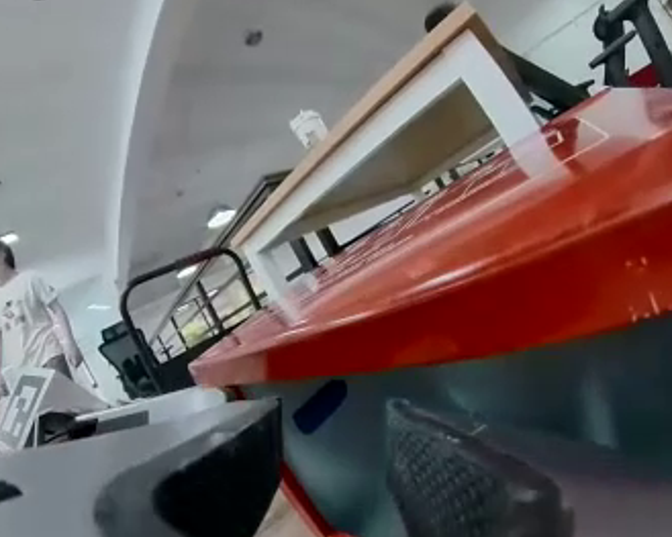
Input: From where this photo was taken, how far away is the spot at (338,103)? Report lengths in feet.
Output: It's roughly 18.9 ft from the lens.
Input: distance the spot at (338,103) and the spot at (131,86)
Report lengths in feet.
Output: ~15.5 ft
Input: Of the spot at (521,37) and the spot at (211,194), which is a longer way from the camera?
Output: That's the spot at (211,194).
